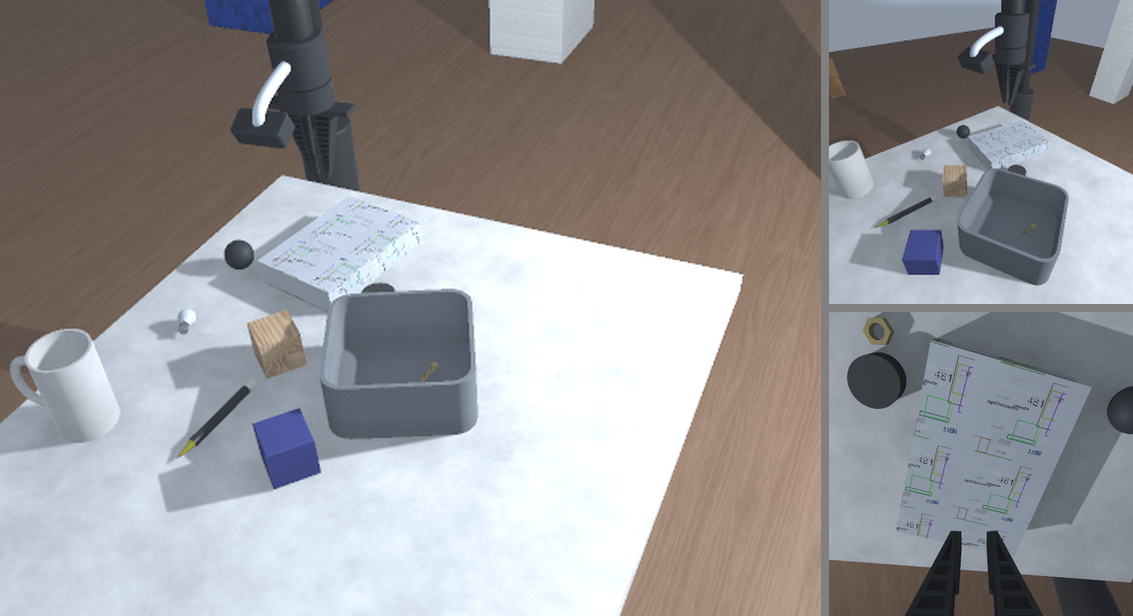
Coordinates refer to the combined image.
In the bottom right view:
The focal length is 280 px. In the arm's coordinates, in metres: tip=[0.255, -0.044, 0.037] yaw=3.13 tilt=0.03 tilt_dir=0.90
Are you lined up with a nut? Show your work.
Nut: at (870, 331)
Where the gripper would land: (976, 447)
Gap right in the picture ≈ -0.085 m
Gap up in the picture ≈ 0.088 m
Picture right, in the arm's axes = (cos(yaw), sin(yaw)) = (cos(3.13), sin(3.13)) = (-1.000, 0.012)
Picture up, in the arm's axes = (-sin(yaw), cos(yaw)) = (-0.012, -1.000)
Move = gap right × picture right + gap up × picture up = -0.085 × (-1.000, 0.012) + 0.088 × (-0.012, -1.000) = (0.084, -0.089) m
New position = tip + move = (0.255, -0.044) + (0.084, -0.089) = (0.339, -0.133) m
Distance to move = √(0.084² + (-0.089)²) = 0.122 m
Lined up (within 0.02 m)? 0.122 ≥ 0.02, so no
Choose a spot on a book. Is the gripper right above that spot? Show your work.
Book: at (984, 445)
Where the gripper would land: (976, 447)
Gap right in the picture ≈ 0.007 m
Gap up in the picture ≈ 0.002 m
Picture right, in the arm's axes = (cos(yaw), sin(yaw)) = (cos(3.13), sin(3.13)) = (-1.000, 0.012)
Picture up, in the arm's axes = (-sin(yaw), cos(yaw)) = (-0.012, -1.000)
Move = gap right × picture right + gap up × picture up = 0.007 × (-1.000, 0.012) + 0.002 × (-0.012, -1.000) = (-0.007, -0.002) m
New position = tip + move = (0.255, -0.044) + (-0.007, -0.002) = (0.248, -0.046) m
Distance to move = √((-0.007)² + (-0.002)²) = 0.007 m
Lined up (within 0.02 m)? 0.007 < 0.02, so yes
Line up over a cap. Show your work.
Cap: at (876, 379)
Where the gripper would land: (976, 447)
Gap right in the picture ≈ -0.081 m
Gap up in the picture ≈ 0.053 m
Picture right, in the arm's axes = (cos(yaw), sin(yaw)) = (cos(3.13), sin(3.13)) = (-1.000, 0.012)
Picture up, in the arm's axes = (-sin(yaw), cos(yaw)) = (-0.012, -1.000)
Move = gap right × picture right + gap up × picture up = -0.081 × (-1.000, 0.012) + 0.053 × (-0.012, -1.000) = (0.080, -0.054) m
New position = tip + move = (0.255, -0.044) + (0.080, -0.054) = (0.335, -0.098) m
Distance to move = √(0.080² + (-0.054)²) = 0.097 m
Lined up already (within 0.02 m)? 0.097 ≥ 0.02, so no
